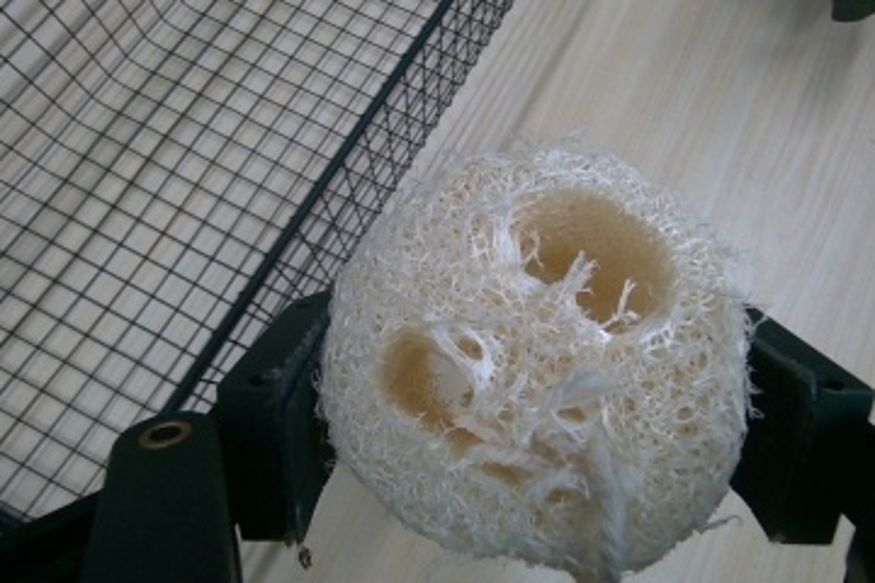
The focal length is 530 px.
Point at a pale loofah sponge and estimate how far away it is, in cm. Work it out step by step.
Pixel: (535, 372)
Edges: (331, 308), (746, 402)
Span in the image = √((746 - 331)² + (402 - 308)²) = 426 px
Real span ≈ 5.2 cm
Distance = focal length · real span / span in the image = 530 · 5.2 / 426 = 6.5 cm
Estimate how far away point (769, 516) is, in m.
0.074
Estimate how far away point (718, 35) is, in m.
0.280
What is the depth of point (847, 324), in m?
0.242
